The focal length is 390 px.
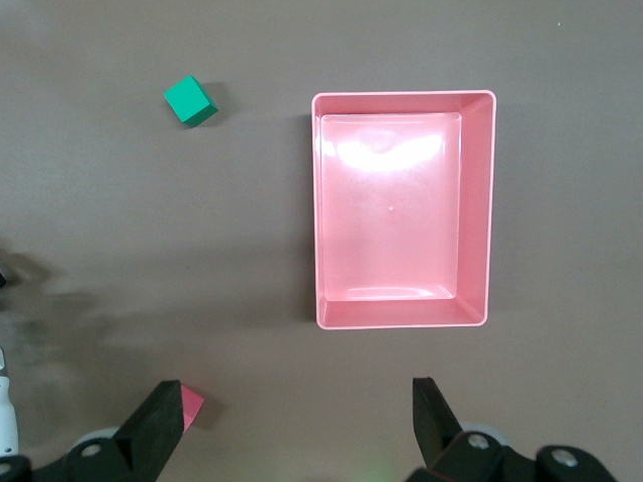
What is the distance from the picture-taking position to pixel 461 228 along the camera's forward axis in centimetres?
61.9

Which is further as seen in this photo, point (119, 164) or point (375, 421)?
point (375, 421)

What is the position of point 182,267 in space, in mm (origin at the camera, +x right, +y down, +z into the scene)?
(-228, 43, 643)

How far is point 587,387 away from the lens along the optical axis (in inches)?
26.40

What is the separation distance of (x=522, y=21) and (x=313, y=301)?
1.761ft

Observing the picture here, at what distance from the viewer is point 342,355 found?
0.665m

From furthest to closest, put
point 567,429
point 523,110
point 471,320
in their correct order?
point 567,429 → point 523,110 → point 471,320

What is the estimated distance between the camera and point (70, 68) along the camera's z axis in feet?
1.954

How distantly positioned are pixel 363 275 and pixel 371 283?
19 millimetres

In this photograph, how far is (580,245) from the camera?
0.632 m

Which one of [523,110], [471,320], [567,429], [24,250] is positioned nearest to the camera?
[471,320]

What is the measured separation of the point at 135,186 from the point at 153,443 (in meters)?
0.575

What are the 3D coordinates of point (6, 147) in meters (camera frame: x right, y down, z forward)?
(-0.496, -0.148, 0.614)

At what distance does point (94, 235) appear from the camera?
636 millimetres

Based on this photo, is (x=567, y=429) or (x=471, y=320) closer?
(x=471, y=320)

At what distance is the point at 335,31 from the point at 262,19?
11.0 cm

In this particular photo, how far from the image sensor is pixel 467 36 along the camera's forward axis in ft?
1.916

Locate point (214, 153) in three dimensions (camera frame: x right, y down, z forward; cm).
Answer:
(-16.7, -13.8, 61.4)

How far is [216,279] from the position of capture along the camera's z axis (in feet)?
2.119

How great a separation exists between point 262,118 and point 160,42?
189 mm

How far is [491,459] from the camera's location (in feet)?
0.318

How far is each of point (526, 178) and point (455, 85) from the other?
0.185 meters

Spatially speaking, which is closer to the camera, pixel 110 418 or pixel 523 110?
pixel 523 110
